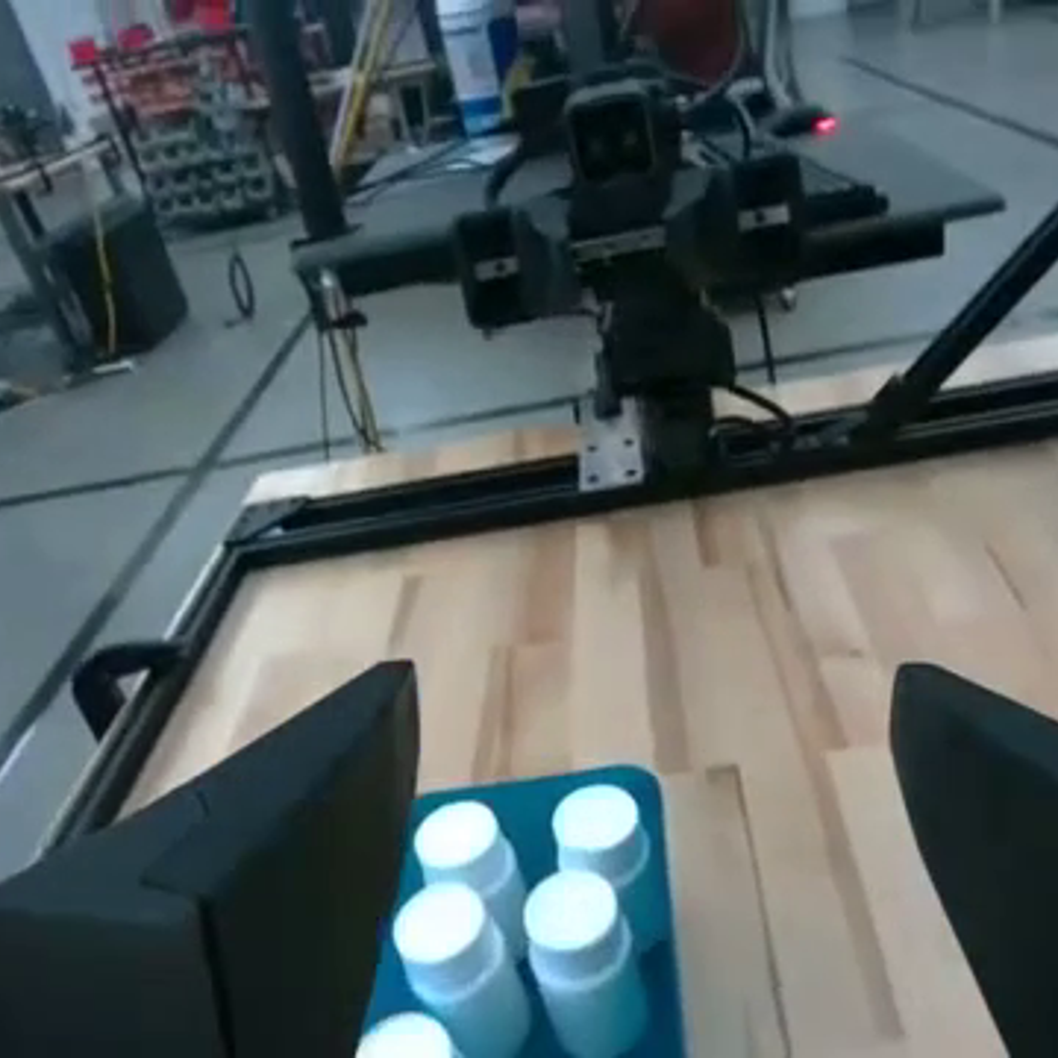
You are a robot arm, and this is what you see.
Query: xyz of the bottle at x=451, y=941 relative to the camera, in metres, axes x right, y down, z forward.
Result: -0.045, 0.149, 0.352
